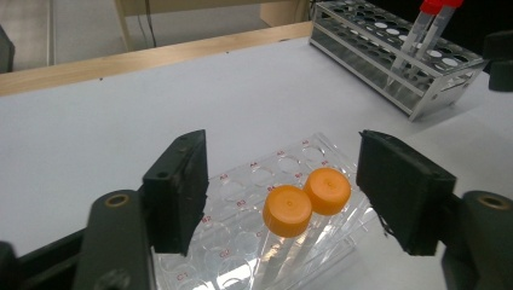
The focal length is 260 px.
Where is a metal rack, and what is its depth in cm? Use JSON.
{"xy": [358, 33], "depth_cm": 41.9}
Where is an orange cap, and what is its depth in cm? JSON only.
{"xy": [287, 207], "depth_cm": 11.2}
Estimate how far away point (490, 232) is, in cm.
5.4
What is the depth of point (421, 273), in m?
0.216
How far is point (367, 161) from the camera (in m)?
0.101
